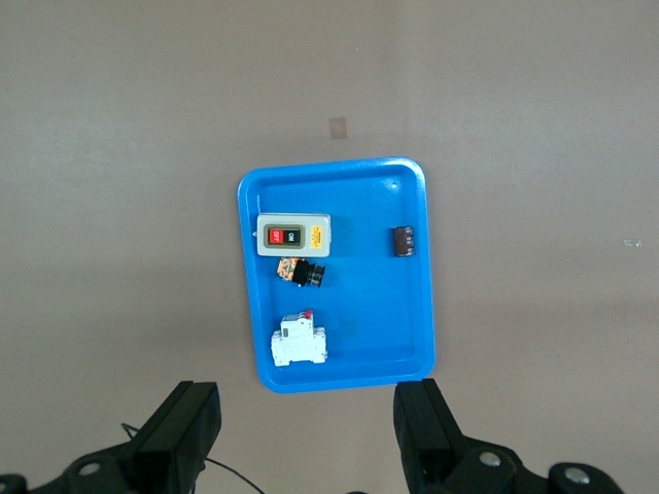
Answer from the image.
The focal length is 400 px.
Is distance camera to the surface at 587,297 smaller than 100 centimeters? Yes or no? Yes.
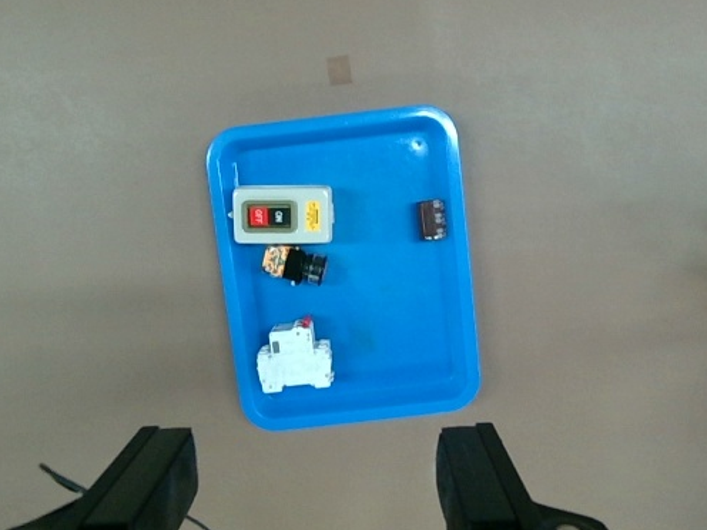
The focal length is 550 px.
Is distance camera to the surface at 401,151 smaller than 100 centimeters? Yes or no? Yes.
